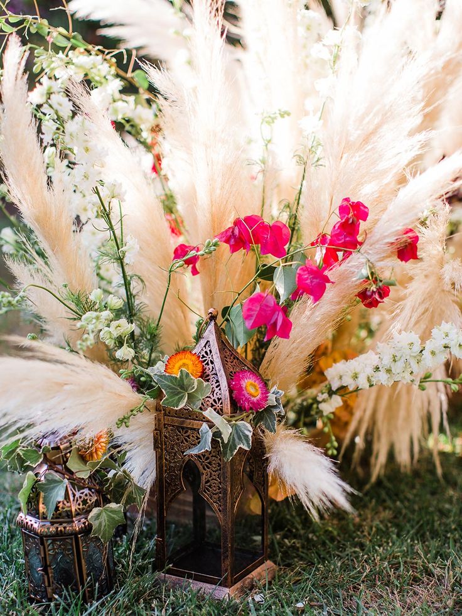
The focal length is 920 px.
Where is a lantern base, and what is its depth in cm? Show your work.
Location: (224, 590)
Opposite edges: (160, 580), (274, 575)
Apparent size = sqrt((274 - 160)^2 + (580 - 575)^2) = 114 px
Real size: about 16.4 cm
Depth = focal length * real size / apparent size = 920 * 16.4 / 114 = 132.4 cm
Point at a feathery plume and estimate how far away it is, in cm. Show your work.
Location: (306, 471)
Opposite edges: (267, 432), (350, 512)
Apparent size = sqrt((350 - 267)^2 + (512 - 432)^2) = 115 px
Real size: about 15.4 cm
Depth = focal length * real size / apparent size = 920 * 15.4 / 115 = 123.2 cm
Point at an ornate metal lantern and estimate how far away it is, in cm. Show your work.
Location: (211, 490)
Opposite edges: (209, 312), (216, 596)
Apparent size = sqrt((216 - 209)^2 + (596 - 312)^2) = 284 px
Real size: about 40.6 cm
Depth = focal length * real size / apparent size = 920 * 40.6 / 284 = 131.5 cm
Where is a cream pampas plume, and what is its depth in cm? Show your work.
Location: (141, 225)
Opposite edges: (77, 84), (184, 344)
Apparent size = sqrt((184 - 77)^2 + (344 - 84)^2) = 281 px
Real size: about 41.2 cm
Depth = focal length * real size / apparent size = 920 * 41.2 / 281 = 134.9 cm
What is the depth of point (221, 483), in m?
1.269
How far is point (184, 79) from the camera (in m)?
1.367
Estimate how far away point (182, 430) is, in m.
1.283
